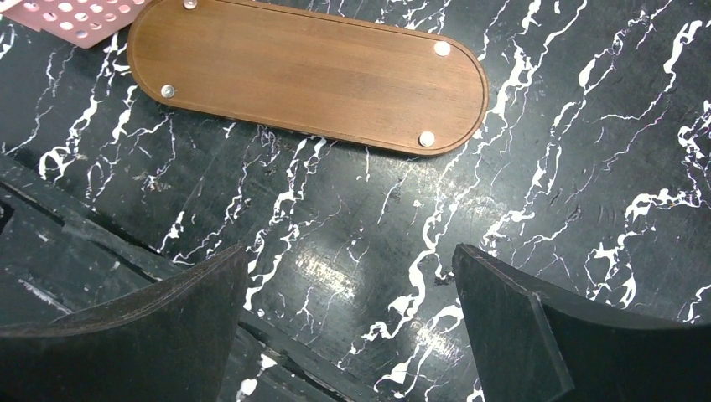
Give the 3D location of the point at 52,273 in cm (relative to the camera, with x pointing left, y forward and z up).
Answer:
(28.9, 34.2, -6.6)

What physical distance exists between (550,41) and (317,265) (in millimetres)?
288

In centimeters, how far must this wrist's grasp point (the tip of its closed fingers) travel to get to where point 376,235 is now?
17.9

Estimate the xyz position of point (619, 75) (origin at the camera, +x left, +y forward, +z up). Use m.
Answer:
(-0.232, 0.317, 0.114)

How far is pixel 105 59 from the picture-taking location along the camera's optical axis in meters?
0.34

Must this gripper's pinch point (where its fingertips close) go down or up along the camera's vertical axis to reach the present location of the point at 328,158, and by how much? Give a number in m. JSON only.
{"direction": "up", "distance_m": 0.059}

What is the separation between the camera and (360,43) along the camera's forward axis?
0.986ft

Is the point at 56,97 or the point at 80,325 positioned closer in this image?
the point at 80,325

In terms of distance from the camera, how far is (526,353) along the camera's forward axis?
0.286 ft

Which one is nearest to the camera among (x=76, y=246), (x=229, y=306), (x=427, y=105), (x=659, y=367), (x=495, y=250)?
(x=659, y=367)

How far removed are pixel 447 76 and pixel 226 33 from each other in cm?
18.9

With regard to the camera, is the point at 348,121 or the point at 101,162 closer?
the point at 348,121

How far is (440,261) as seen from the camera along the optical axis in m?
0.32

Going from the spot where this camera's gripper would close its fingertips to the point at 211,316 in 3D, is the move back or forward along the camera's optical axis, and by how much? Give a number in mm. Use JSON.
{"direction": "back", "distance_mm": 40}

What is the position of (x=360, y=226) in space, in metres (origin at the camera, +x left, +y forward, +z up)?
(-0.004, 0.327, -0.020)

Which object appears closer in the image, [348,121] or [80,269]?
[348,121]

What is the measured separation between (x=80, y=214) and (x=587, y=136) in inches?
18.54

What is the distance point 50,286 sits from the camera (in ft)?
1.12

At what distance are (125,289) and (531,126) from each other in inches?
15.84

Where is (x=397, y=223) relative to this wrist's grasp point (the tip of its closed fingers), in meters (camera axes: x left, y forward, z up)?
(-0.045, 0.176, 0.001)

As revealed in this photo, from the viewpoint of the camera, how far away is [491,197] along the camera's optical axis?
0.32 meters

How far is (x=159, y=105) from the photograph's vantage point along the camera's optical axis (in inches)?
13.24

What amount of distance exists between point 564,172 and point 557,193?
0.02m

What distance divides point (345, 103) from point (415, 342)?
218 millimetres

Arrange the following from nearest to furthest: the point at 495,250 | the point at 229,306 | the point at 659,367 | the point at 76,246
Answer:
1. the point at 659,367
2. the point at 229,306
3. the point at 495,250
4. the point at 76,246

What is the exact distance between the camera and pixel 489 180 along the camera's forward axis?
1.056 feet

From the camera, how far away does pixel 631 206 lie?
316mm
